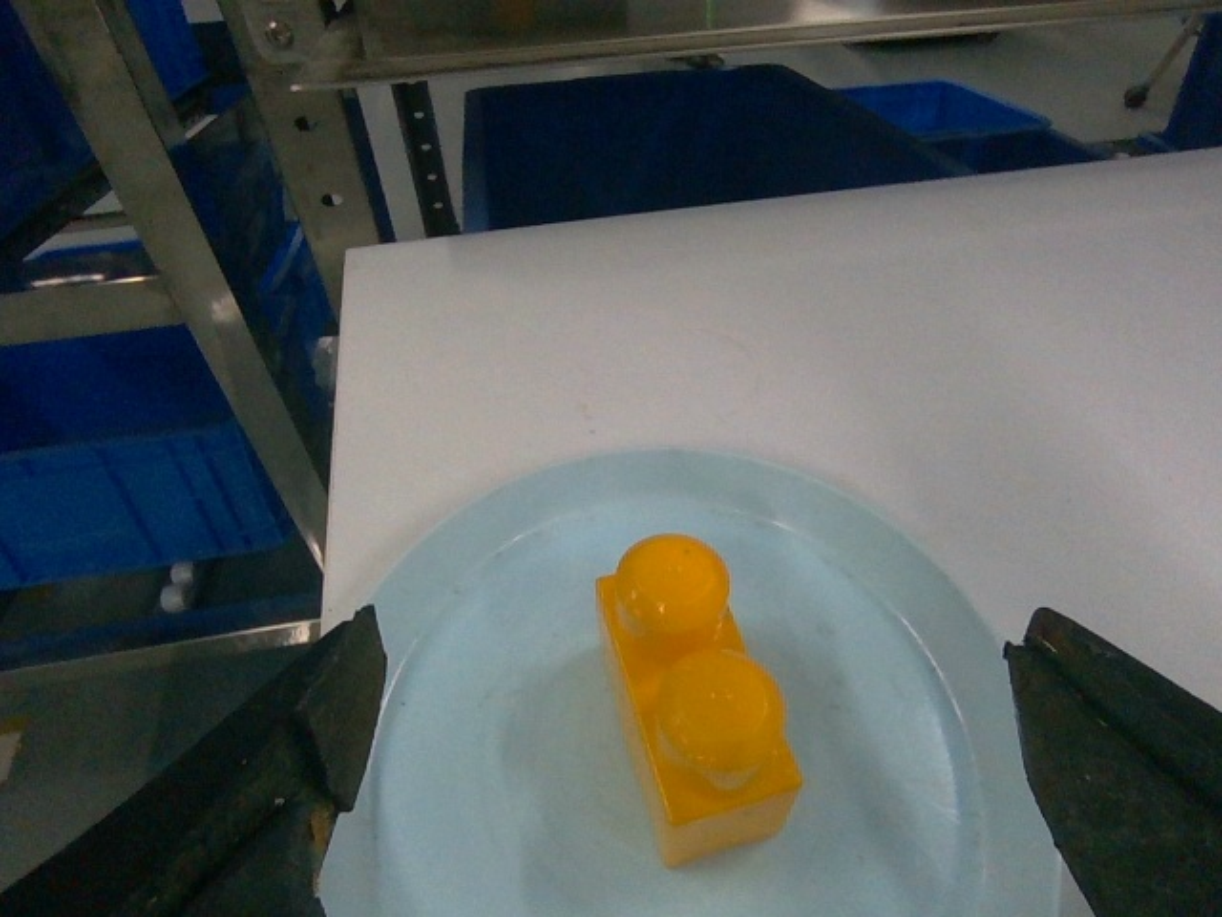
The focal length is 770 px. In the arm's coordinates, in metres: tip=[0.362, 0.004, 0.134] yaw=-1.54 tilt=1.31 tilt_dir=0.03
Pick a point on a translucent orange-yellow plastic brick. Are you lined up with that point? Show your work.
Translucent orange-yellow plastic brick: at (697, 698)
Spot straight below the gripper: (678, 855)
Gap right in the image ≈ 0.005 m
Gap up in the image ≈ 0.022 m
Image right, in the arm's axes = (cos(yaw), sin(yaw)) = (cos(-1.54), sin(-1.54)) = (0.031, -1.000)
Image up, in the arm's axes = (-sin(yaw), cos(yaw)) = (1.000, 0.031)
Move = gap right × image right + gap up × image up = 0.005 × (0.031, -1.000) + 0.022 × (1.000, 0.031) = (0.022, -0.004) m
Goal = tip + move = (0.362, 0.004) + (0.022, -0.004) = (0.384, 0.000) m
Length of the move = √(0.022² + (-0.004)²) = 0.022 m
Lined up (within 0.02 m)? 0.022 ≥ 0.02, so no
